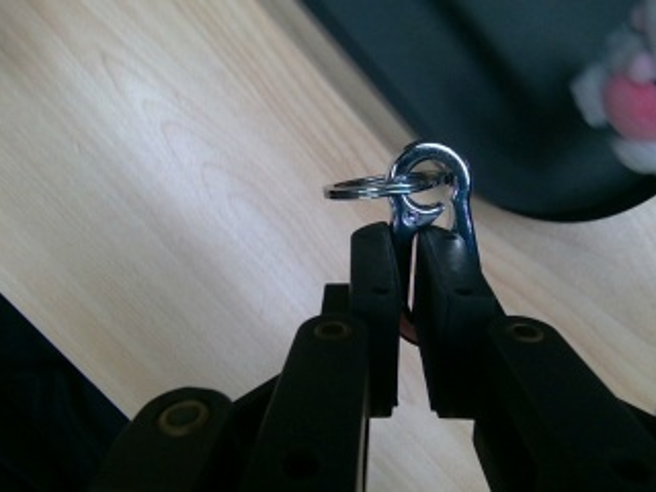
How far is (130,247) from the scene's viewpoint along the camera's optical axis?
255mm

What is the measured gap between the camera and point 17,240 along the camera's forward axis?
263 mm

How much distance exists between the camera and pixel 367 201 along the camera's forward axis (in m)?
0.236

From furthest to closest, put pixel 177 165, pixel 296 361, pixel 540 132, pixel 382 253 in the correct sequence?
pixel 177 165
pixel 540 132
pixel 382 253
pixel 296 361

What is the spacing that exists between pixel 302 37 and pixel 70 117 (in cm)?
13.1

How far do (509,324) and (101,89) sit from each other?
247 mm

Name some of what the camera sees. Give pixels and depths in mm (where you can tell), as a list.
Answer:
- thin split ring [367,187]
- little silver clasp [431,193]
- black oval tray [505,93]: 219 mm

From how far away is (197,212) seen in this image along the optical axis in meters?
0.248

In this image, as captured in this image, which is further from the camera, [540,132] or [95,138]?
[95,138]

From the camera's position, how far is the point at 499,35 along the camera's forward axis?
215 mm

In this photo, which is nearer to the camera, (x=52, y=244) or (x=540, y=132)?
(x=540, y=132)

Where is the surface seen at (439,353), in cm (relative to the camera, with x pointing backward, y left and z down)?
(-8.1, -2.1, 2.0)

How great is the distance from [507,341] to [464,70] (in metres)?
0.187

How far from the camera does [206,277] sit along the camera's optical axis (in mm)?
253

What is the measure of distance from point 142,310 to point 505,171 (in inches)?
8.41

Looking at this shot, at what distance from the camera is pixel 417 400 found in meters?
0.250

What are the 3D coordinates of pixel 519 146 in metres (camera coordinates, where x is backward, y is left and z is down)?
(-0.222, -0.099, -0.051)

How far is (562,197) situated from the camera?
0.733ft
